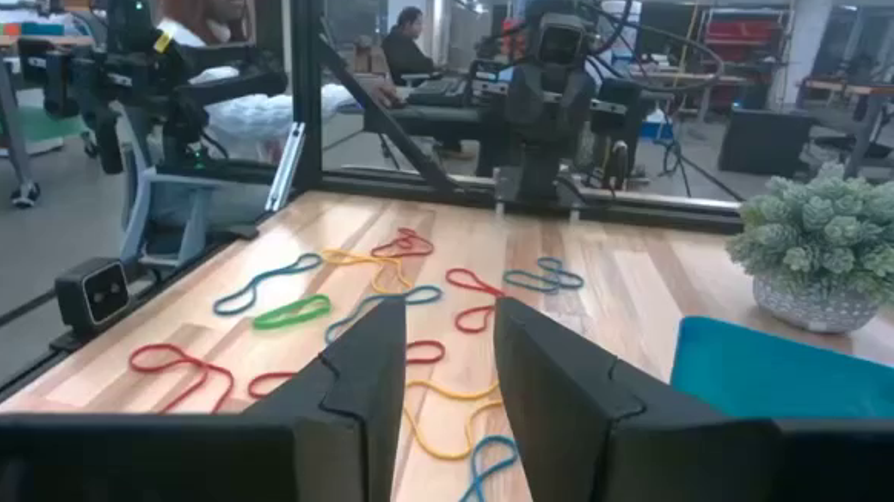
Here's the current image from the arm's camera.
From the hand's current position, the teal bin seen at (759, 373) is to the right.
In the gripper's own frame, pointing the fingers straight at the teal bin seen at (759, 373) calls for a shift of 24 centimetres to the right and 16 centimetres down.
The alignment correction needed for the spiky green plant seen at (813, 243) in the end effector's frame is 33 centimetres to the right and 10 centimetres down.
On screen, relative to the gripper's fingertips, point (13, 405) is lower.
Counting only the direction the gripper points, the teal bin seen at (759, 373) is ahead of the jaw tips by 20 centimetres.
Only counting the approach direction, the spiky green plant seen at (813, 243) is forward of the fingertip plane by 29 centimetres.
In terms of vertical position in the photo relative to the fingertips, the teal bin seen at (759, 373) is further down.
